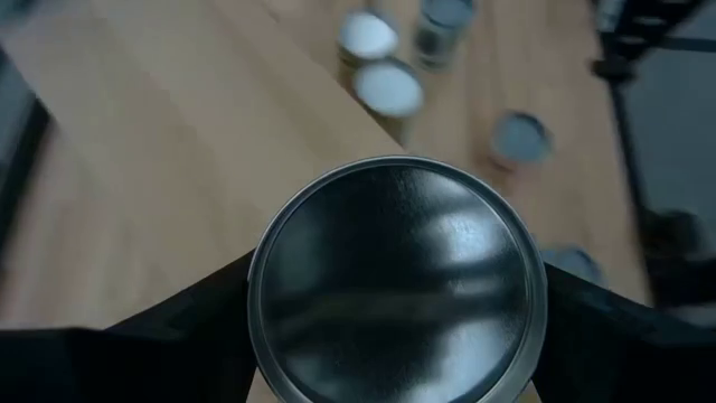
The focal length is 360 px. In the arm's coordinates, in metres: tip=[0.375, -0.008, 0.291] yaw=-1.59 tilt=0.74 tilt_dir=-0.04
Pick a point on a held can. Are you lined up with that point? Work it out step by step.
Held can: pixel (397, 286)
Where the gripper would land if lowered vertically: (394, 268)
Error right in the picture ≈ -0.002 m
Error up in the picture ≈ -0.009 m
Picture right, in the arm's axes = (cos(yaw), sin(yaw)) = (cos(-1.59), sin(-1.59)) = (-0.019, -1.000)
Picture up, in the arm's axes = (-sin(yaw), cos(yaw)) = (1.000, -0.019)
Move = error right × picture right + error up × picture up = -0.002 × (-0.019, -1.000) + (-0.009) × (1.000, -0.019) = (-0.009, 0.002) m
New position = tip + move = (0.375, -0.008) + (-0.009, 0.002) = (0.366, -0.006) m
Length of the move = √((-0.009)² + 0.002²) = 0.009 m
Lined up (within 0.02 m)? 0.009 < 0.02, so yes
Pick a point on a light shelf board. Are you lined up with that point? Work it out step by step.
Light shelf board: pixel (213, 134)
Where the gripper would land if lowered vertically: (394, 268)
Error right in the picture ≈ -0.124 m
Error up in the picture ≈ 0.135 m
Picture right, in the arm's axes = (cos(yaw), sin(yaw)) = (cos(-1.59), sin(-1.59)) = (-0.019, -1.000)
Picture up, in the arm's axes = (-sin(yaw), cos(yaw)) = (1.000, -0.019)
Move = error right × picture right + error up × picture up = -0.124 × (-0.019, -1.000) + 0.135 × (1.000, -0.019) = (0.137, 0.121) m
New position = tip + move = (0.375, -0.008) + (0.137, 0.121) = (0.512, 0.113) m
Length of the move = √(0.137² + 0.121²) = 0.183 m
Lined up (within 0.02 m)? 0.183 ≥ 0.02, so no
